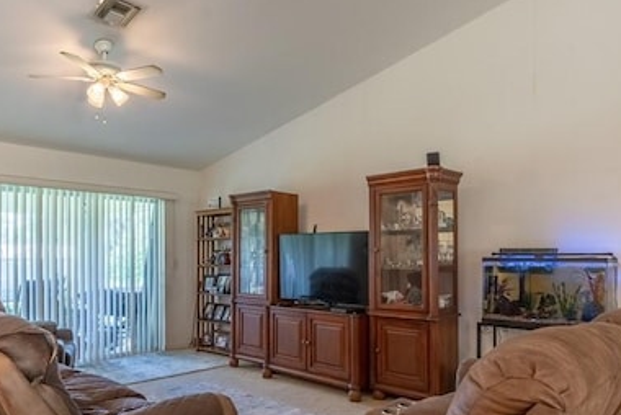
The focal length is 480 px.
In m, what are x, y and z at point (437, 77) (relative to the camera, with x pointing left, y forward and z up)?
(-1.13, 4.66, 1.16)

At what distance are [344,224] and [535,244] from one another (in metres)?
1.85

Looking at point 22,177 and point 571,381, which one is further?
point 22,177

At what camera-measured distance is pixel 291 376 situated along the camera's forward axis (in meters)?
4.85

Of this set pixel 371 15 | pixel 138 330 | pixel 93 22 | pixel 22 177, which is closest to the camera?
pixel 93 22

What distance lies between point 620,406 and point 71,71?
4.16 m

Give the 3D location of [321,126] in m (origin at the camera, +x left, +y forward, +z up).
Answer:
(-0.10, 5.45, 0.86)

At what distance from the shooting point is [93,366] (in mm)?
5077

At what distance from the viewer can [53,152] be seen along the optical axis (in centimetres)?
522

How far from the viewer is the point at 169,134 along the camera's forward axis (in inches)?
213

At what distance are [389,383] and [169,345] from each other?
3.28m

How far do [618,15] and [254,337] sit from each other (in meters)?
4.19

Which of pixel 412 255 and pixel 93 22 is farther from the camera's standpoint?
pixel 412 255

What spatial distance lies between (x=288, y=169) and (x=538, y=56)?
270cm

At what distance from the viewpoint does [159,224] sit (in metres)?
6.25

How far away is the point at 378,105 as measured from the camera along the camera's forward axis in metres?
5.01

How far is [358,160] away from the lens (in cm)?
511

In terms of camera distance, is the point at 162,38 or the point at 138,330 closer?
the point at 162,38

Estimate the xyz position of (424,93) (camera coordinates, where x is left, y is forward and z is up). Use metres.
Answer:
(-1.04, 4.72, 1.03)

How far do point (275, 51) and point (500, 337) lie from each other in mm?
3046

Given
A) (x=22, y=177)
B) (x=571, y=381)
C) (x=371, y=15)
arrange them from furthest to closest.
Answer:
(x=22, y=177)
(x=371, y=15)
(x=571, y=381)

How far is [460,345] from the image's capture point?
170 inches

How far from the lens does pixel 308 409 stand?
382 centimetres
